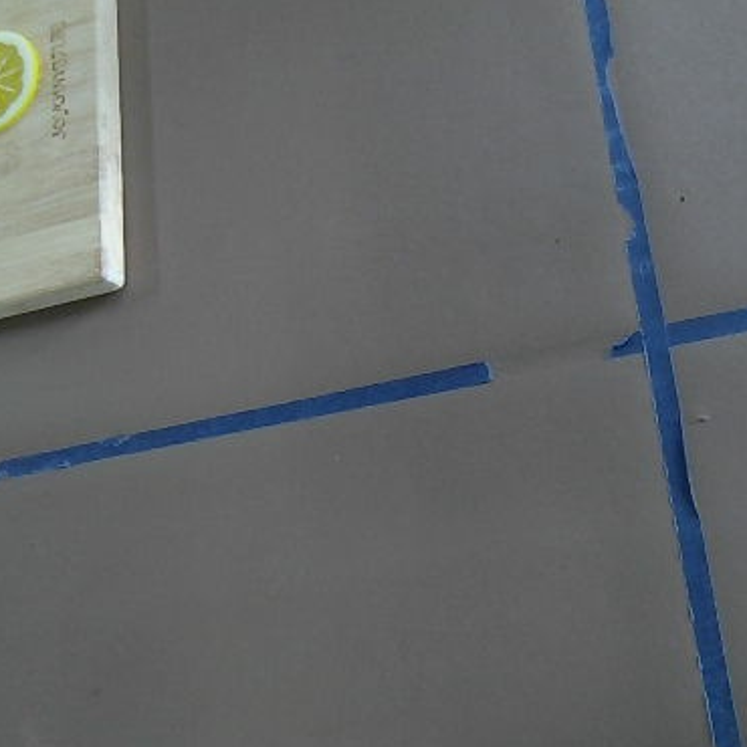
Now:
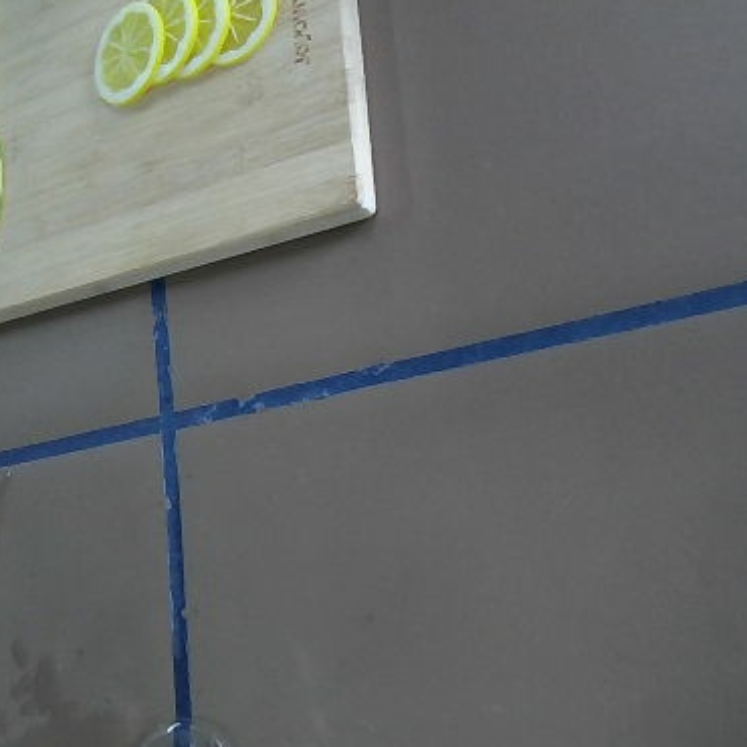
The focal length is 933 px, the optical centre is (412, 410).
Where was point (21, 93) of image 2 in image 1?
out of view
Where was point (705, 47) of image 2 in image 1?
[426, 147]
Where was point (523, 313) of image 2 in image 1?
[255, 391]
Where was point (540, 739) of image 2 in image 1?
out of view
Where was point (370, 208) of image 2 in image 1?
[117, 282]
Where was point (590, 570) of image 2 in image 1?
[303, 644]
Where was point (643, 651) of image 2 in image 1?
[347, 724]
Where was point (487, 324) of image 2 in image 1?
[222, 399]
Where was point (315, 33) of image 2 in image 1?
[73, 108]
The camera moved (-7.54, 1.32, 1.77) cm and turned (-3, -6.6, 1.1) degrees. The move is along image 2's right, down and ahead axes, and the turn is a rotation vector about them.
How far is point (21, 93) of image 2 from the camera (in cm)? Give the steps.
Same point in image 1: out of view, so can't triangulate
Depth by eye: about 57.8 cm
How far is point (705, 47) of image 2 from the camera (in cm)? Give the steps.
Same point in image 1: (426, 147)
Lens distortion: small
Without the rotation = (426, 147) rotated by (3, 6.6, -1.1) degrees = (530, 90)
Parallax in x = 530 - 705 = -175 px
Pixels from centre = 530 - 412 = 118 px
Depth = (focal length * move right - pixels from centre * move ahead) / parallax = (933 * (-7.54) - 118 * 1.77) / (-175) = (-7034.82 - 208.86) / (-175) = -7243.68 / (-175) = 41.4 cm
